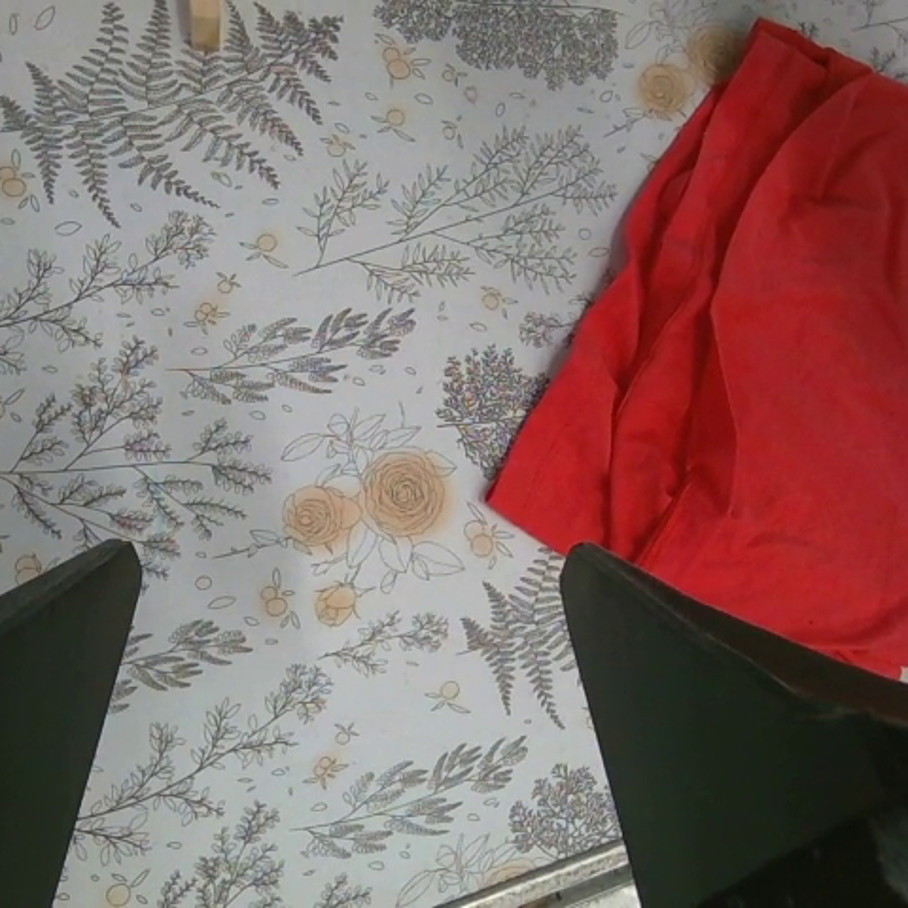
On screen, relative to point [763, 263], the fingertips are lower.
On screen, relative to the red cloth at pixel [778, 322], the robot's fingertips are lower.
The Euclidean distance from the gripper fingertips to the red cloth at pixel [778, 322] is 12.0 inches.
